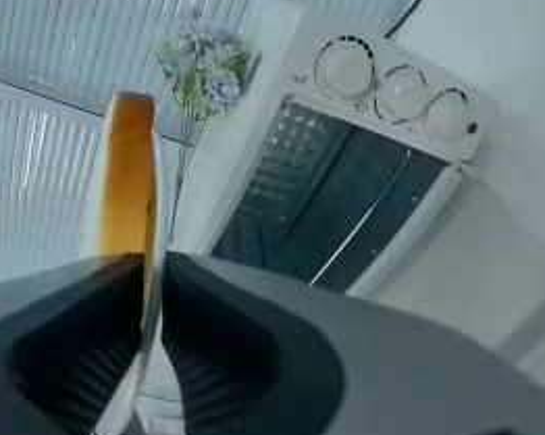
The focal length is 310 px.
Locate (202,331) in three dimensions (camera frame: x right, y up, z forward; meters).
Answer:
(-0.019, -0.034, 0.096)

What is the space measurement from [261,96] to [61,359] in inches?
9.99

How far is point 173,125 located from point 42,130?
0.907 feet

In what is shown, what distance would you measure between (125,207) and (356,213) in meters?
0.402

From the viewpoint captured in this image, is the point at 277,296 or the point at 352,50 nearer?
the point at 277,296

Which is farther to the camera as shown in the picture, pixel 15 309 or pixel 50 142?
pixel 50 142

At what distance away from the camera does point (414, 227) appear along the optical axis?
1.344ft

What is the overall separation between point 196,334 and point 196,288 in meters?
0.017

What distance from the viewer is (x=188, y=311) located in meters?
0.099

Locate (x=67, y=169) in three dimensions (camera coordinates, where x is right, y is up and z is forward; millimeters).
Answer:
(-419, 77, 565)

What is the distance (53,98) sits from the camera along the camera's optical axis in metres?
0.463

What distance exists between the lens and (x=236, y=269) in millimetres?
102

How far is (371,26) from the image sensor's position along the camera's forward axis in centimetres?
51.2

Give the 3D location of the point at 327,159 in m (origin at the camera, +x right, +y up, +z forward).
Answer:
(0.101, 0.100, 0.591)

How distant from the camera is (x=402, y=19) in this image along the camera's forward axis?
0.487 meters

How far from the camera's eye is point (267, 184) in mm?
612

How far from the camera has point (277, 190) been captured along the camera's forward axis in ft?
2.042

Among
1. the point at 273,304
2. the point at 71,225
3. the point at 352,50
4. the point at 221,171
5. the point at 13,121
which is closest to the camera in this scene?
the point at 273,304

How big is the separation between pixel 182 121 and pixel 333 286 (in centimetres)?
37.2

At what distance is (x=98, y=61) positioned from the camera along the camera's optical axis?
1.455 feet

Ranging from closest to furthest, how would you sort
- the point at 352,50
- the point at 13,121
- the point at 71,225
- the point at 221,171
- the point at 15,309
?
the point at 15,309 < the point at 352,50 < the point at 221,171 < the point at 13,121 < the point at 71,225

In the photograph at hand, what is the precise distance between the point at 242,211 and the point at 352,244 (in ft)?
0.791

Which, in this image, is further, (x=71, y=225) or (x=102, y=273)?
(x=71, y=225)
